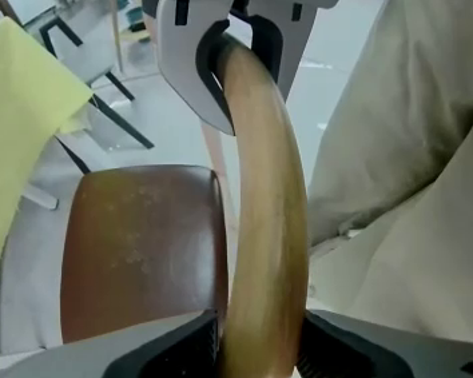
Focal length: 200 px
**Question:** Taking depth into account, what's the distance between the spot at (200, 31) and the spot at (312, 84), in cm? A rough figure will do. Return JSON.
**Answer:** {"answer_cm": 135}

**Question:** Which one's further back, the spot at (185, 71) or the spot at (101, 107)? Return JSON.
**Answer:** {"answer": "spot at (101, 107)"}

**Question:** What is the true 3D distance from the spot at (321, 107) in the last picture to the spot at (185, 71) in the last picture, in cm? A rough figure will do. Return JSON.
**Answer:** {"answer_cm": 121}

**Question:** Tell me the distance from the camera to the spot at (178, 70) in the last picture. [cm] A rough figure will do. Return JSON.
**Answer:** {"answer_cm": 10}

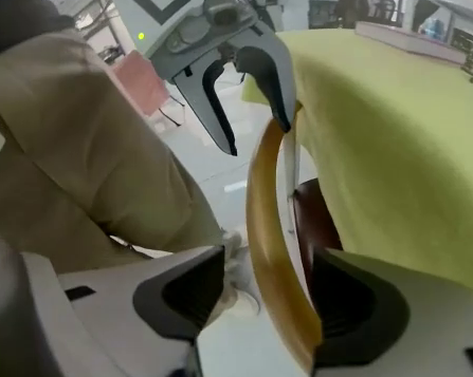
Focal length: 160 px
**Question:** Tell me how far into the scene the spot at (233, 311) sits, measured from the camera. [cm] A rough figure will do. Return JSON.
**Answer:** {"answer_cm": 66}

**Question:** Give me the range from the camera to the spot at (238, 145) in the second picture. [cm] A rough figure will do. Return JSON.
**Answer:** {"answer_cm": 130}

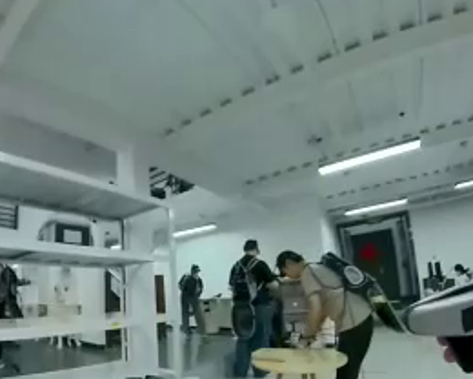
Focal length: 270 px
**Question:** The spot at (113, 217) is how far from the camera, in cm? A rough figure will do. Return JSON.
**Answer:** {"answer_cm": 216}

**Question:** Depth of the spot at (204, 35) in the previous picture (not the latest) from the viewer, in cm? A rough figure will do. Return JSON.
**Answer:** {"answer_cm": 10}

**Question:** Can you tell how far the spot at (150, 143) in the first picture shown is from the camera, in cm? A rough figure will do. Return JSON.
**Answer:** {"answer_cm": 98}

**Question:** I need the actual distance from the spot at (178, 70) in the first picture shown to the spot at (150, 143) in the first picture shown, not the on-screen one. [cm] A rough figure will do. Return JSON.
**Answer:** {"answer_cm": 97}

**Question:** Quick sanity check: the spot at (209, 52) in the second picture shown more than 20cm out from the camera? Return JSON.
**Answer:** {"answer": false}

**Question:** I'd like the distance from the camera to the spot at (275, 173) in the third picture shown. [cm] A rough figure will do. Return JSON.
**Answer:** {"answer_cm": 449}

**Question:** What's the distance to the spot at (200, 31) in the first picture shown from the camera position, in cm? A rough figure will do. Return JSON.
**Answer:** {"answer_cm": 9}

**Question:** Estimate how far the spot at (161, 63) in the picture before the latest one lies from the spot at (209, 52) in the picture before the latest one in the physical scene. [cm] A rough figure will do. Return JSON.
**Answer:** {"answer_cm": 5}

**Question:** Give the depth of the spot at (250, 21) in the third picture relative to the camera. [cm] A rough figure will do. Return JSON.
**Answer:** {"answer_cm": 190}

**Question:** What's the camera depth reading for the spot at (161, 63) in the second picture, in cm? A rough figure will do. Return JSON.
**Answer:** {"answer_cm": 12}

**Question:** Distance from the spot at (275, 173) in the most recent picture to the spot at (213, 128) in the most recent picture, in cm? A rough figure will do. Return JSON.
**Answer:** {"answer_cm": 195}

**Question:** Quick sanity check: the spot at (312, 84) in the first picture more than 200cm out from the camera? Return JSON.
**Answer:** {"answer": false}

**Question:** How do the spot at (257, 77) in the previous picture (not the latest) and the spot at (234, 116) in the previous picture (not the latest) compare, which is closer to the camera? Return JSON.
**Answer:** {"answer": "spot at (257, 77) in the previous picture (not the latest)"}

